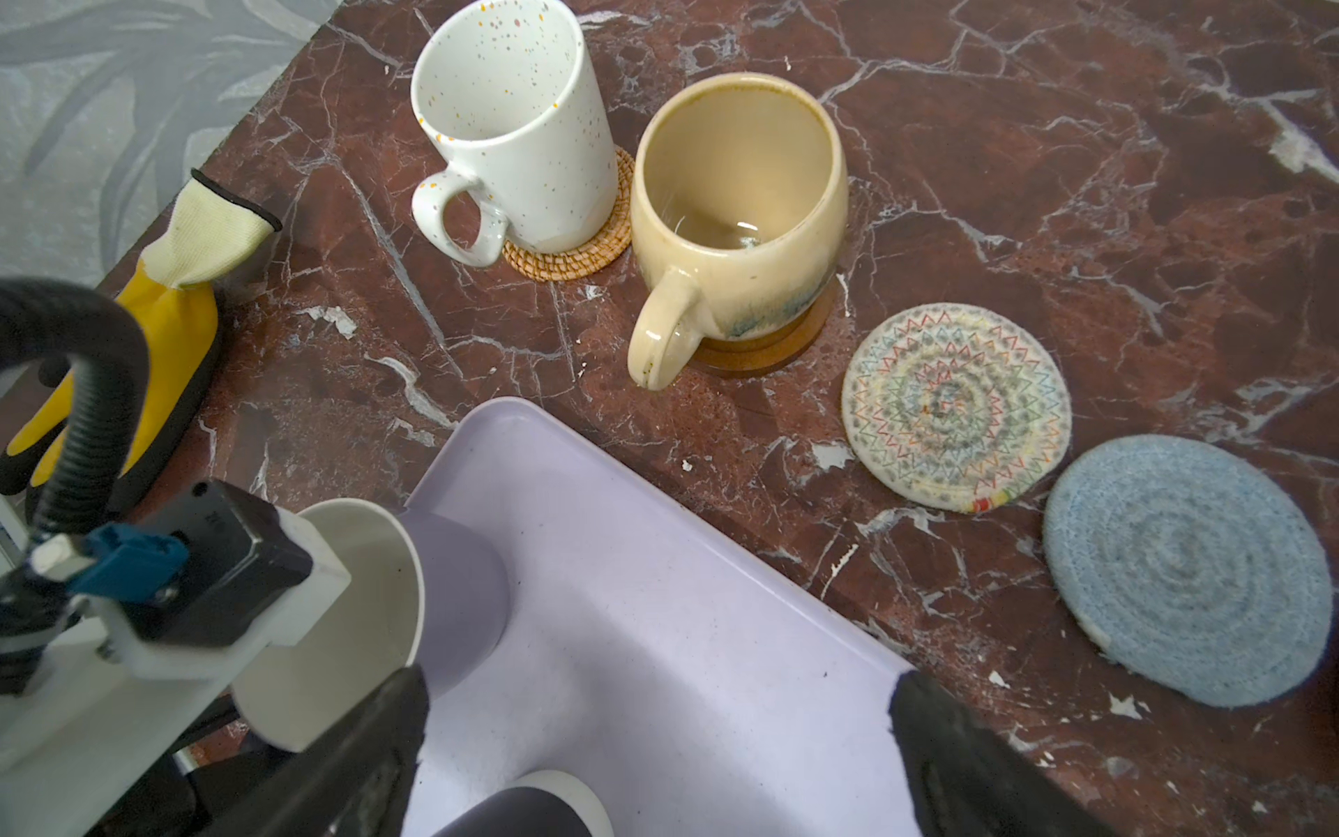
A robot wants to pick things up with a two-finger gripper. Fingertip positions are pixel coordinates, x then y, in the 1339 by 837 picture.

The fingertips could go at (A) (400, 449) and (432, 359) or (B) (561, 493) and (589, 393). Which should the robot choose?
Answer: B

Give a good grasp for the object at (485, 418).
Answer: [[580, 474], [607, 437]]

